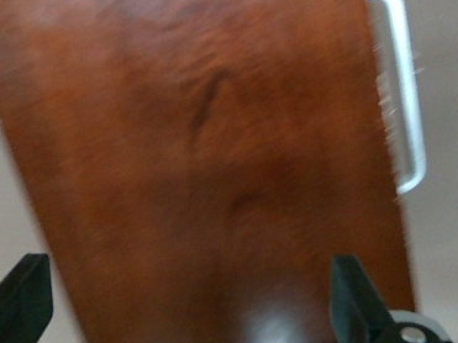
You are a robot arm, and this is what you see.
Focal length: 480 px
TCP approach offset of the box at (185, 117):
15.9 centimetres
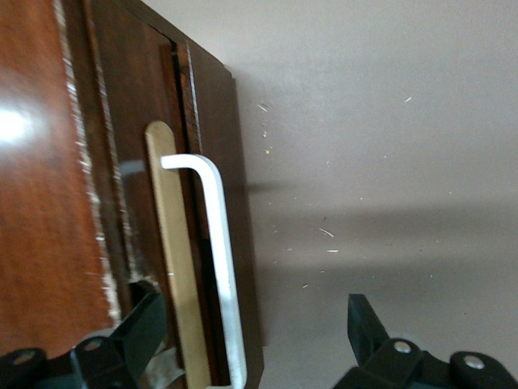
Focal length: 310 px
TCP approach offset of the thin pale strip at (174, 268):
1.3 centimetres
